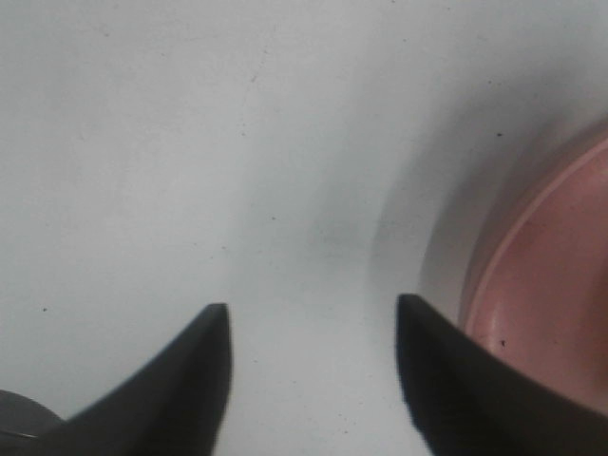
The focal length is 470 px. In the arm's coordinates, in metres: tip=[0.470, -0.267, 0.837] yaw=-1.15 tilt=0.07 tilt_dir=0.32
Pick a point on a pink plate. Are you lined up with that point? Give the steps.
Pink plate: pixel (551, 285)
Where the gripper would land: (299, 231)
Gap right in the picture ≈ 0.107 m
Gap up in the picture ≈ -0.021 m
Picture right, in the arm's axes = (cos(yaw), sin(yaw)) = (cos(-1.15), sin(-1.15)) = (0.408, -0.913)
Picture up, in the arm's axes = (-sin(yaw), cos(yaw)) = (0.913, 0.408)
Move = gap right × picture right + gap up × picture up = 0.107 × (0.408, -0.913) + (-0.021) × (0.913, 0.408) = (0.024, -0.106) m
New position = tip + move = (0.470, -0.267) + (0.024, -0.106) = (0.494, -0.373) m
Distance to move = √(0.024² + (-0.106)²) = 0.109 m
Lined up (within 0.02 m)? 0.109 ≥ 0.02, so no
